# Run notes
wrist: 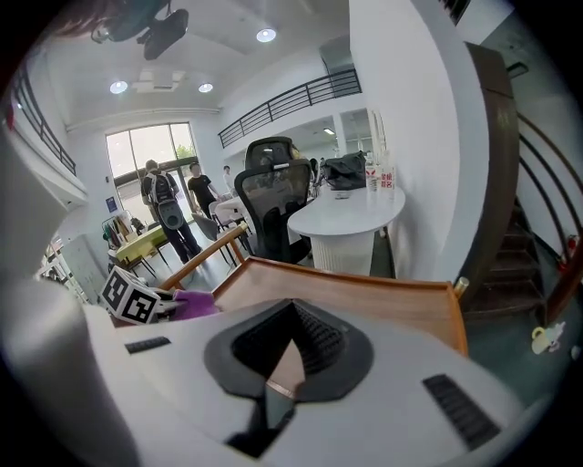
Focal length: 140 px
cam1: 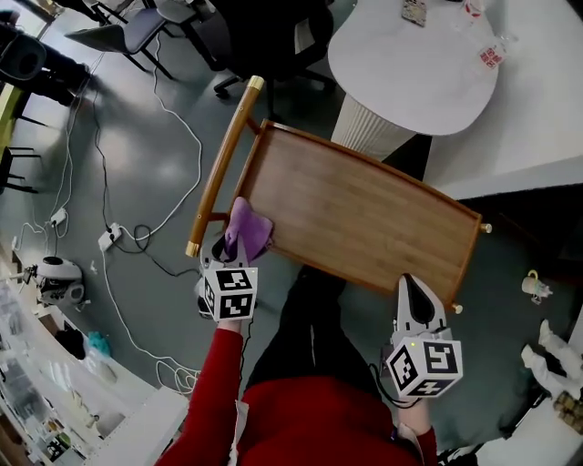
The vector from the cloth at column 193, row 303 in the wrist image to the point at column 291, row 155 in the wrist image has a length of 83.1 centimetres.
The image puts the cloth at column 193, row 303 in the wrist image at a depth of 28.7 centimetres.
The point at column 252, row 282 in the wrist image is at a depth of 41.3 centimetres.
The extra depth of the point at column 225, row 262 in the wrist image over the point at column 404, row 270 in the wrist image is 127.6 centimetres.
